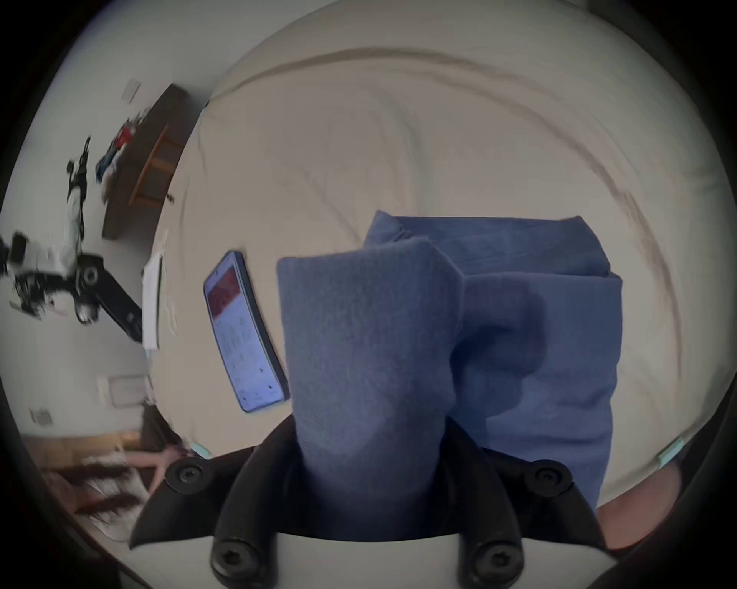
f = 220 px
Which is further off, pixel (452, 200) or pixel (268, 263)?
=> pixel (268, 263)
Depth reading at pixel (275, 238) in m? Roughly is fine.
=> 0.18
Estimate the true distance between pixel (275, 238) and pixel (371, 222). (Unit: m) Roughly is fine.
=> 0.09
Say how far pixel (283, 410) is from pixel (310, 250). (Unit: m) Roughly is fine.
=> 0.14
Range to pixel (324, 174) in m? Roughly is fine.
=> 0.17
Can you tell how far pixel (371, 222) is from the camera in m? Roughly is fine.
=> 0.15
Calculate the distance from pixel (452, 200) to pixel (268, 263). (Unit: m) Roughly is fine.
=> 0.16
